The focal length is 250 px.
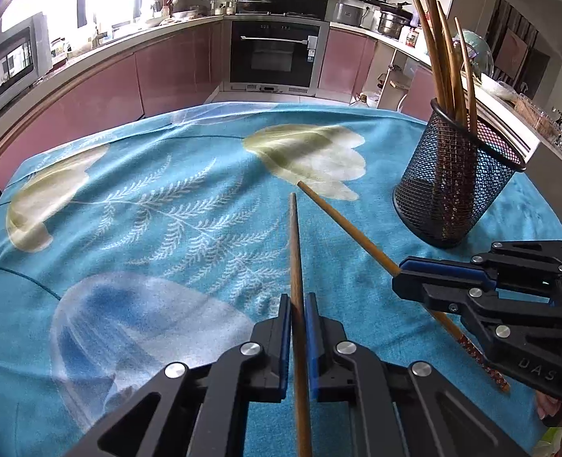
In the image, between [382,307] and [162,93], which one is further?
[162,93]

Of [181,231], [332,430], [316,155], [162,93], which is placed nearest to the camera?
[332,430]

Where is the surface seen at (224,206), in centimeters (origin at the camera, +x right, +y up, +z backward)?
(-4.2, 1.7, -17.8)

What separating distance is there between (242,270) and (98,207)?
143 mm

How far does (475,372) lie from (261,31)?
2354mm

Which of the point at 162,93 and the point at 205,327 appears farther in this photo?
the point at 162,93

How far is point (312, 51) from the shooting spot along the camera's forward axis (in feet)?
5.681

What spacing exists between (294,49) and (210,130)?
82.92 inches

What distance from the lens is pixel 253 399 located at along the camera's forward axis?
66 mm

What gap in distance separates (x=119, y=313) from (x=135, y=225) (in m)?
0.069

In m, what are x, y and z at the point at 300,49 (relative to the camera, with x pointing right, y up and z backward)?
(0.143, 1.576, -1.735)

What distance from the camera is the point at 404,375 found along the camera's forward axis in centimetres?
6.4

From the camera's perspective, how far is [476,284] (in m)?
0.093

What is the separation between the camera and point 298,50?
1.736 metres

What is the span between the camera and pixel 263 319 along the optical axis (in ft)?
0.427

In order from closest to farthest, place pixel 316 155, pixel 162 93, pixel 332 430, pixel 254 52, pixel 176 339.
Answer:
1. pixel 332 430
2. pixel 176 339
3. pixel 316 155
4. pixel 162 93
5. pixel 254 52

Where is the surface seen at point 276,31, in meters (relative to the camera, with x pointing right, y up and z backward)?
(-0.069, 1.691, -1.599)

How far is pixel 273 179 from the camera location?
202mm

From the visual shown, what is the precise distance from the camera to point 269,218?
0.175 meters

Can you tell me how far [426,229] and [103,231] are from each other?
0.255m

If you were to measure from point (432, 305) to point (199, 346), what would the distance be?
0.124 meters

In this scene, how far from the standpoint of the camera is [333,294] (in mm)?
143

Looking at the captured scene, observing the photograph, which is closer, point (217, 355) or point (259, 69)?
point (217, 355)
